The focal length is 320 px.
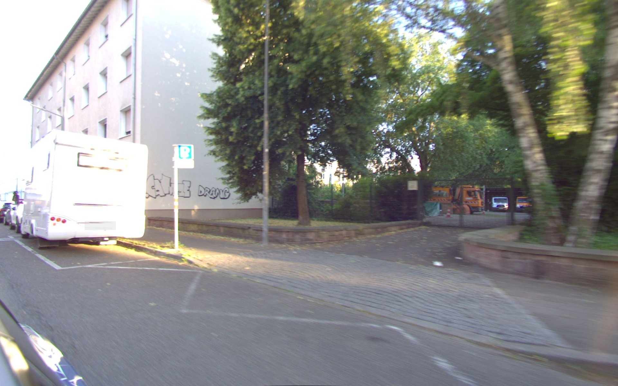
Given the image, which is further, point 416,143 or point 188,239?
point 416,143

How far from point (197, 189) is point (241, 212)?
10.9 ft

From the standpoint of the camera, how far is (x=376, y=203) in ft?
54.8

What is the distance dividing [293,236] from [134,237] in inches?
185

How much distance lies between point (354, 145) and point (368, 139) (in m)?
0.74

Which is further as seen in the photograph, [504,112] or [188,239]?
[504,112]

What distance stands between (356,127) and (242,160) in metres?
4.82

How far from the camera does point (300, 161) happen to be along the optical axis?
13804 millimetres

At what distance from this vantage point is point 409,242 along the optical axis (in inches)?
378

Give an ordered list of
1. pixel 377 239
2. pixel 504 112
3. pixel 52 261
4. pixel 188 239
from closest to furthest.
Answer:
pixel 52 261
pixel 377 239
pixel 188 239
pixel 504 112

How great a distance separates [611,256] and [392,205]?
11284mm

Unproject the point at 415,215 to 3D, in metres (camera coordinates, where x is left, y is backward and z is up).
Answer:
(-5.37, -15.46, -1.11)

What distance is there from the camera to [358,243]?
9685 millimetres

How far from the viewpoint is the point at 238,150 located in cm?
1192

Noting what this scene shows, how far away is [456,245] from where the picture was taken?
8.90m

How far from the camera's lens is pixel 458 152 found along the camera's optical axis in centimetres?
2974

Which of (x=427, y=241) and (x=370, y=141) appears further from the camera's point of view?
(x=370, y=141)

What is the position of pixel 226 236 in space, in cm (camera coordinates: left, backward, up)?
(280, -1154, -156)

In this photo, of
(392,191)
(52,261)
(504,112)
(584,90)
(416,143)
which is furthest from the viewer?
(416,143)

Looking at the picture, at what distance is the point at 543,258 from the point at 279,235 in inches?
258

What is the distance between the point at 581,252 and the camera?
5.07m

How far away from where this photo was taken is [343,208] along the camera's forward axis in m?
17.9

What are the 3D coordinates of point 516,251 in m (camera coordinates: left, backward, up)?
(-3.79, -5.73, -1.03)
